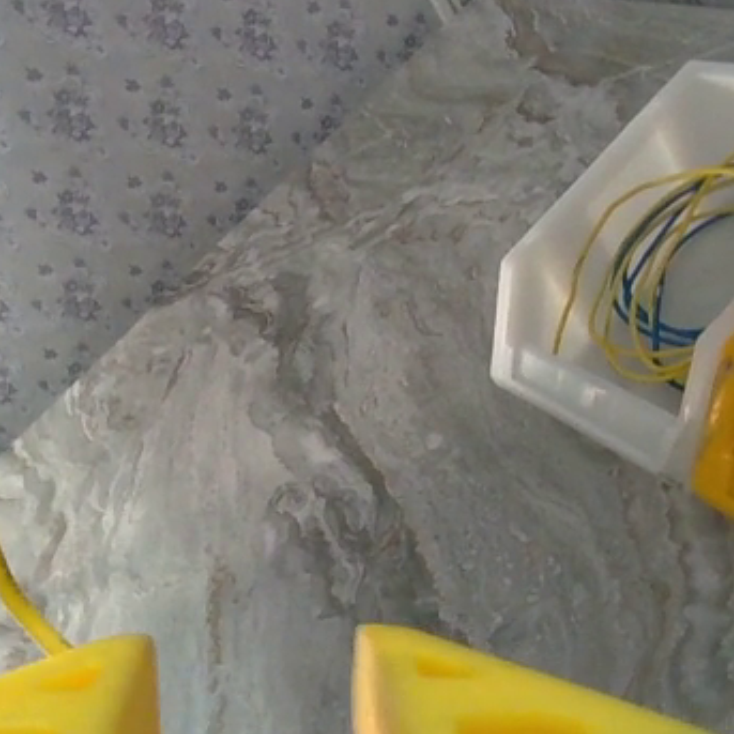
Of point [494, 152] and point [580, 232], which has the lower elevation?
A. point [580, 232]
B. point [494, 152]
B

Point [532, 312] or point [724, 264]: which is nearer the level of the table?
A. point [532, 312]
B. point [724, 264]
B

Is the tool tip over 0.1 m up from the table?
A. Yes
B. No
A

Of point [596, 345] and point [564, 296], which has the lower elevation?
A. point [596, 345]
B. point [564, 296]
A

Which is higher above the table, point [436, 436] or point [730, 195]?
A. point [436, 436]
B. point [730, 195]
B

